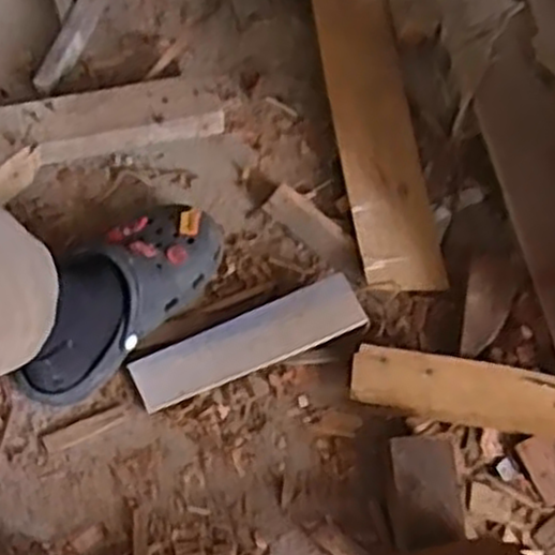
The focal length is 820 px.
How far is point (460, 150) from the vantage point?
1011 mm

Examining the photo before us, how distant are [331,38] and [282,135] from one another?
0.151 m

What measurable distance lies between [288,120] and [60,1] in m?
0.312

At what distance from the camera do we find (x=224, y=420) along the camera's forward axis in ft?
2.635

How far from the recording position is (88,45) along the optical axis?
100.0 cm

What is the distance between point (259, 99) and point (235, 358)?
0.347m

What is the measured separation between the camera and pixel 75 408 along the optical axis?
2.589ft

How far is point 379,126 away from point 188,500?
0.500 metres

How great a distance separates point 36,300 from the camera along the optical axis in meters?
0.630

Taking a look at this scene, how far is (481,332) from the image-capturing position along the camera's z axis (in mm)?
853

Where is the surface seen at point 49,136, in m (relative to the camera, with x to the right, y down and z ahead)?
(-0.243, -0.147, 0.889)

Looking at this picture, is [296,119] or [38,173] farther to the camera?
[296,119]

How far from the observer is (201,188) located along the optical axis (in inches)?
36.87

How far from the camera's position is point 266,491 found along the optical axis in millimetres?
780

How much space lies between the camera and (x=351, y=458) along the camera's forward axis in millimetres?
811

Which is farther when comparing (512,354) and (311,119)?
(311,119)

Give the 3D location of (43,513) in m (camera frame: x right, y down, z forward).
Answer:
(-0.221, 0.223, 0.744)

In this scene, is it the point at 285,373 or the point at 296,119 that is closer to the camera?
the point at 285,373

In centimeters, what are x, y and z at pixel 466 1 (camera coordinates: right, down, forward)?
(22.7, -32.8, 106.3)

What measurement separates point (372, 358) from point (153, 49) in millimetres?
453

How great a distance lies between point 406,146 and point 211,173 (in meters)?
0.234
